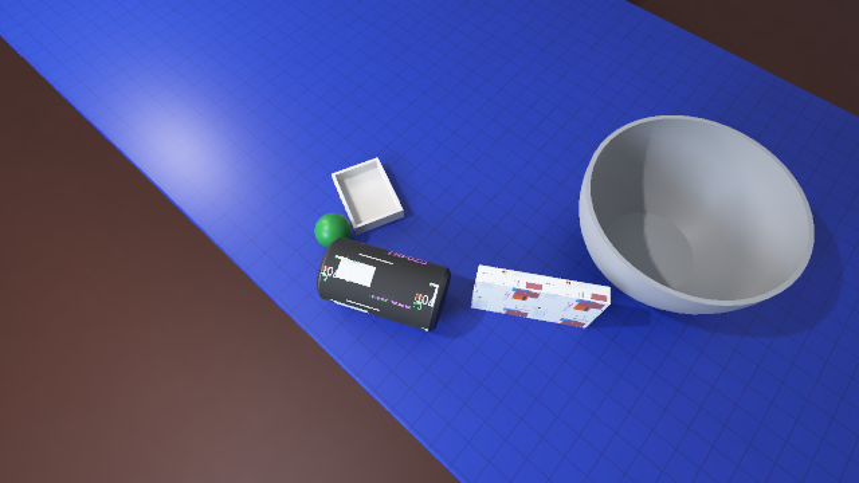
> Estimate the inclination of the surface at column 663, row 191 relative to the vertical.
36 degrees
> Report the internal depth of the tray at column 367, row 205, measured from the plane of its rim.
0.5 inches
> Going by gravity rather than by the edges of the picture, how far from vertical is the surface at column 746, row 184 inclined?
15 degrees
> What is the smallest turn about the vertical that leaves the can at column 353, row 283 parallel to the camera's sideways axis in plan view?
18 degrees
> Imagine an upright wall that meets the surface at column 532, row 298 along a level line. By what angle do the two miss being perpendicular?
90 degrees
